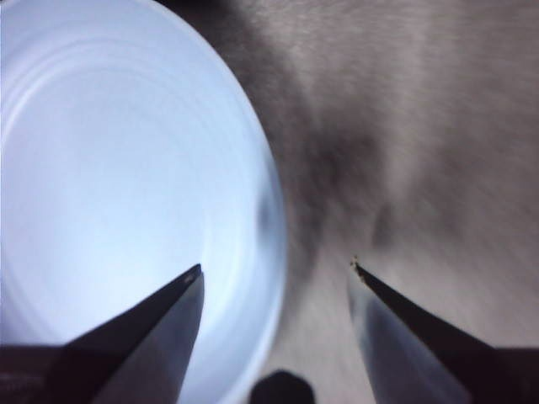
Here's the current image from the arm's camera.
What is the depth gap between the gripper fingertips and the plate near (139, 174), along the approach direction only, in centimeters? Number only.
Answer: 6.4
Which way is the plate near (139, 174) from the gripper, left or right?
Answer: left
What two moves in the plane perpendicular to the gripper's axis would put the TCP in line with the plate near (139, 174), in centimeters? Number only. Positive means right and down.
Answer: -6.4, -2.0
